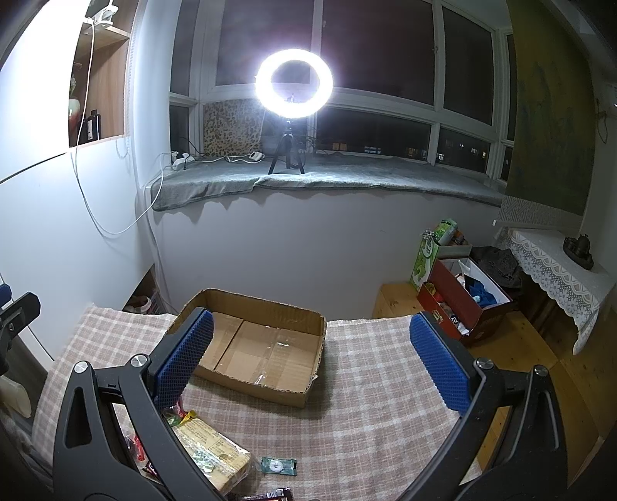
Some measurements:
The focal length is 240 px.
If I'm looking through this camera, how far away is the spot at (354, 261)?
A) 144 mm
B) 903 mm
C) 265 mm
D) 489 mm
B) 903 mm
How much distance separates the camera from the spot at (213, 63)?
A) 640 mm
B) 1041 mm
B) 1041 mm
Compute the depth of the spot at (223, 69) in camera coordinates.
A) 2224 mm
B) 1085 mm
B) 1085 mm
